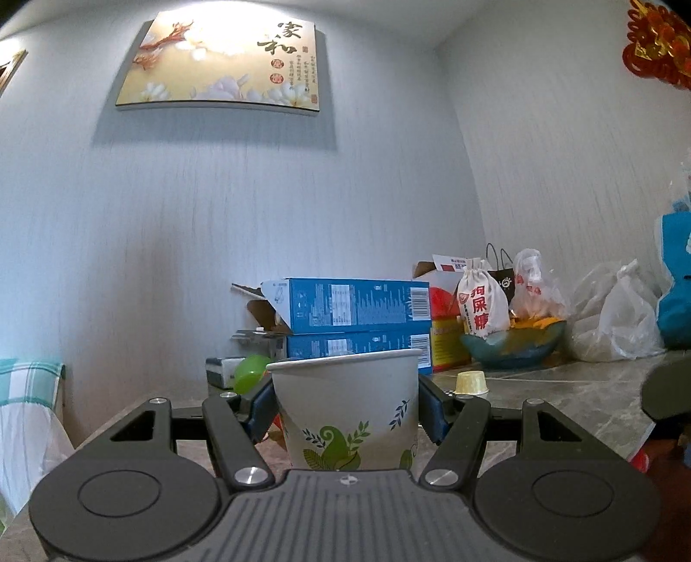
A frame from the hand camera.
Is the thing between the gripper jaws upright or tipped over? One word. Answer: Upright
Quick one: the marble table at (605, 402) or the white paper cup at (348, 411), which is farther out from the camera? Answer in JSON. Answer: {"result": "marble table"}
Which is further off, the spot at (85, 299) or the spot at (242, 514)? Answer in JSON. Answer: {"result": "spot at (85, 299)"}
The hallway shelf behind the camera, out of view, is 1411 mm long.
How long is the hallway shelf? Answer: 1411 mm
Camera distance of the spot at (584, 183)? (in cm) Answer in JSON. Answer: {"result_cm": 74.8}
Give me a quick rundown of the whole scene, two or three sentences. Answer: A black two-jaw gripper is around a white paper cup with a green leaf print, at a grey marble-look tabletop. Behind it are stacked blue boxes, a bowl with bags in it and some plastic bags. A floral picture with Chinese characters hangs high on the pale wall.
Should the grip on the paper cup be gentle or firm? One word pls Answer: Gentle
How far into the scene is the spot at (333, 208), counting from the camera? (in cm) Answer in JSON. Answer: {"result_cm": 93.0}
